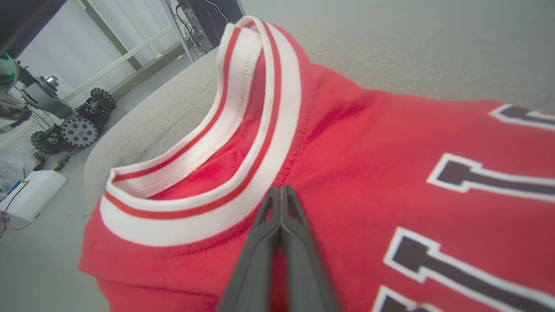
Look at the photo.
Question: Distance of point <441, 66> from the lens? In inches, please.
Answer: 6.2

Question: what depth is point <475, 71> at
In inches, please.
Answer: 5.6

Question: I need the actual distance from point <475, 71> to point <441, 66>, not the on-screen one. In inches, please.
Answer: 0.9

